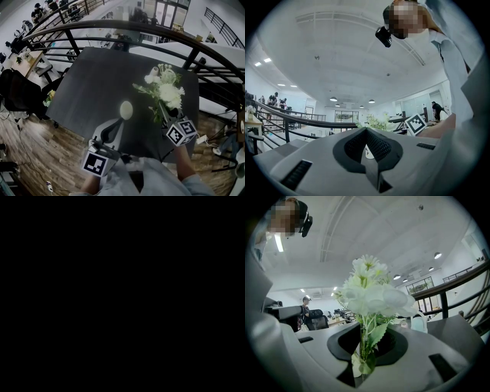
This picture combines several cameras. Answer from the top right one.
depth from camera for point (339, 72)
In feet, please. A rough figure will do.
Answer:
11 ft
Which is closest to the camera between point (356, 111) and point (384, 83)?
Answer:
Point (384, 83)
How much greater is the camera distance to point (373, 93) than to point (395, 99) in feet? A rough figure will do.
Answer:
6 ft
Is the gap between the camera and point (416, 108) smaller than 30 ft? (yes/no)
Answer:
Yes
How far into the scene is point (416, 99), counting from the camera in feet? A rough figure will do.
Answer:
14 ft
What distance separates point (416, 108) from point (395, 99) in feet? A rough figure will do.
Answer:
8 ft
Compute the norm of the vector from point (339, 72) to point (384, 83). In feet, please. A rough figure will do.
Answer:
12 ft
